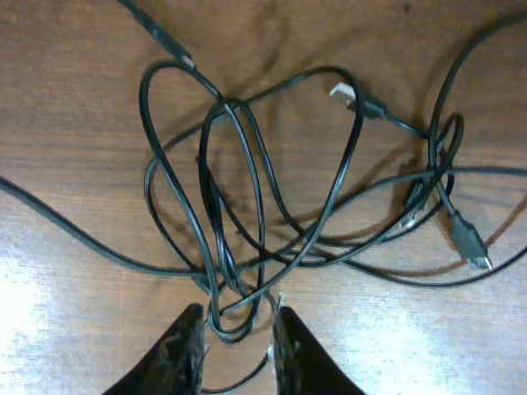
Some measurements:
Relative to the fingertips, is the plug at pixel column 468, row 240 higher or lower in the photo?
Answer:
Higher
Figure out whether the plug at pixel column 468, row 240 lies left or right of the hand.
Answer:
Right
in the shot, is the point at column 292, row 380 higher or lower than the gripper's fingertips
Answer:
Lower
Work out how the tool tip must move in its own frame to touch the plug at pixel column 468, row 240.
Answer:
14.2cm to the right, 5.3cm down, 12.2cm forward
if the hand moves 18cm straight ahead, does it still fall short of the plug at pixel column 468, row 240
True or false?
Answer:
False
